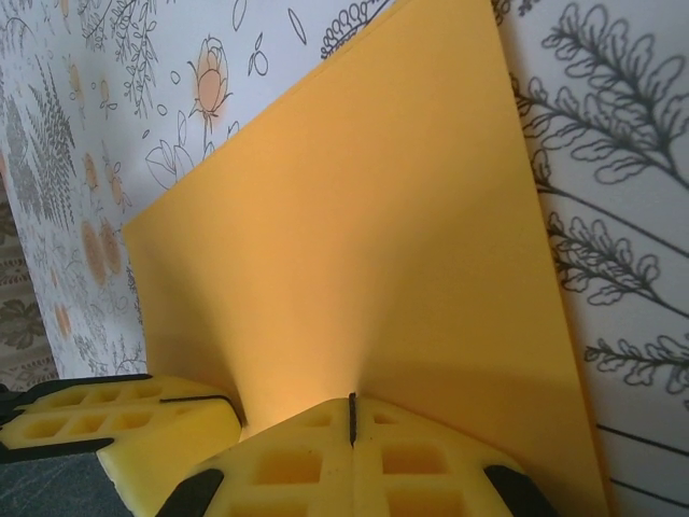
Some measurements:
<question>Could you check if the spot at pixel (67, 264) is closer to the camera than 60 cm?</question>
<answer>Yes.</answer>
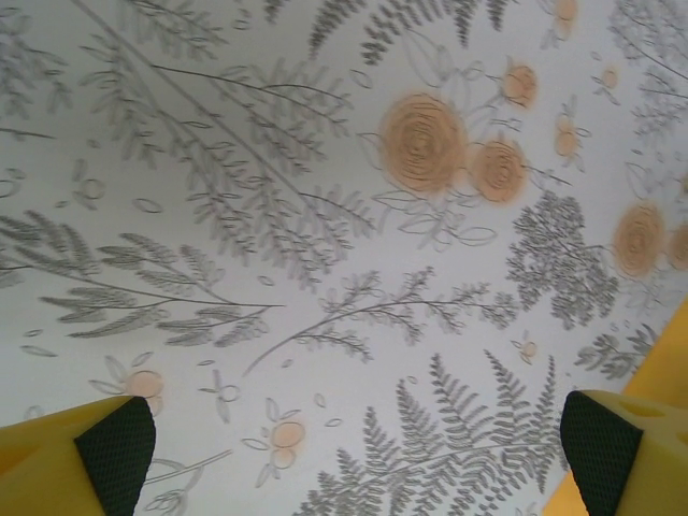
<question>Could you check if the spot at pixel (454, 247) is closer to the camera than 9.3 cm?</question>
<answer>No.</answer>
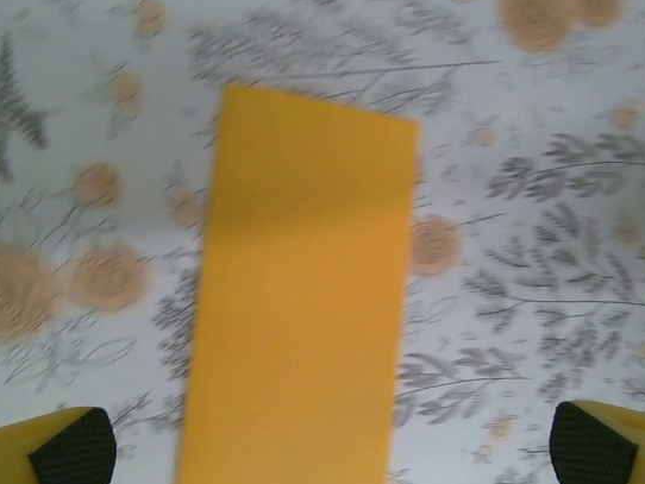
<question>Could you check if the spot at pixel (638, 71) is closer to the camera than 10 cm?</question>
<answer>No.</answer>
